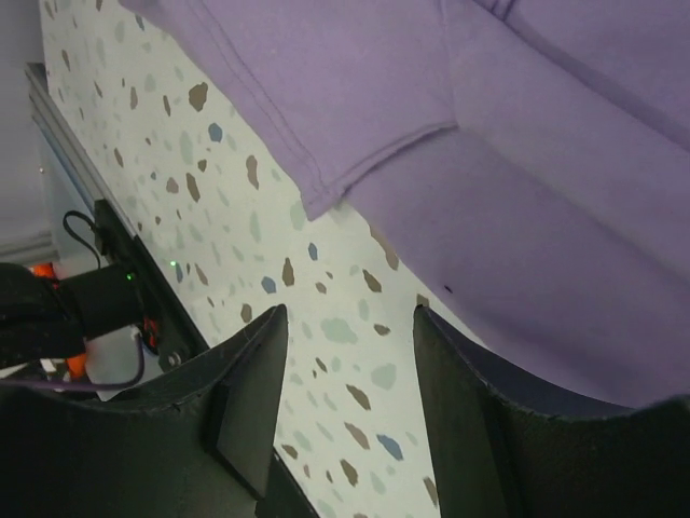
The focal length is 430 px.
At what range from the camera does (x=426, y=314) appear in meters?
0.138

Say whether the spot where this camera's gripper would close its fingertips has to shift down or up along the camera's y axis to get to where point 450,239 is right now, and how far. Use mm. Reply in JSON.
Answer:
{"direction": "up", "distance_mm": 28}

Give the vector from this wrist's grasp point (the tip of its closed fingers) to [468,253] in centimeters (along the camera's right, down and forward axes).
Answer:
(4.6, -2.3, 1.4)

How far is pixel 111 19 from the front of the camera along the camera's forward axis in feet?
1.016

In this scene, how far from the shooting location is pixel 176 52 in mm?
263

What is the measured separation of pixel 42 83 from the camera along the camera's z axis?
47.4cm

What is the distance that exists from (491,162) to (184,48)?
177mm

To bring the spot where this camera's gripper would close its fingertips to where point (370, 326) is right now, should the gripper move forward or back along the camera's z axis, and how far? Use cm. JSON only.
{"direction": "forward", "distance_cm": 6.8}

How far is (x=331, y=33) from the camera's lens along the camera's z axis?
168mm

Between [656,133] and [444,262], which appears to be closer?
[656,133]

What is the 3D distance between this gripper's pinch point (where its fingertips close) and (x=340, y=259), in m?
0.071

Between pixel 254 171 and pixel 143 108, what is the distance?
0.462 ft

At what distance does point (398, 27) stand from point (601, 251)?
10.1cm

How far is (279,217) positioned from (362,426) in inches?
5.16

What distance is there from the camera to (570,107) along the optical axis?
12.3cm

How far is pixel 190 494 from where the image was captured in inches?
2.71

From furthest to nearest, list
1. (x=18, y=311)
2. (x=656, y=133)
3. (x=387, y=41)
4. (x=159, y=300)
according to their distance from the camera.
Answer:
(x=159, y=300) → (x=18, y=311) → (x=387, y=41) → (x=656, y=133)

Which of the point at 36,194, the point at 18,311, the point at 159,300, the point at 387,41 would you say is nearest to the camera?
the point at 387,41

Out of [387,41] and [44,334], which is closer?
[387,41]

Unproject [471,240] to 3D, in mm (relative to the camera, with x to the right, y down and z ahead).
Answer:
(45, -10, 160)

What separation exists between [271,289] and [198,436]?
207 mm

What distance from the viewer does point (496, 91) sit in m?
0.132

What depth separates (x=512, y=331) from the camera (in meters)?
0.161

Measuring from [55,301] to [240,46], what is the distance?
0.285m

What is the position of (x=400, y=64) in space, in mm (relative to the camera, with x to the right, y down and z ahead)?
(17, -72, 152)

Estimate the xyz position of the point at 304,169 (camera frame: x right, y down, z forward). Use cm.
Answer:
(-2.3, -4.5, 19.9)
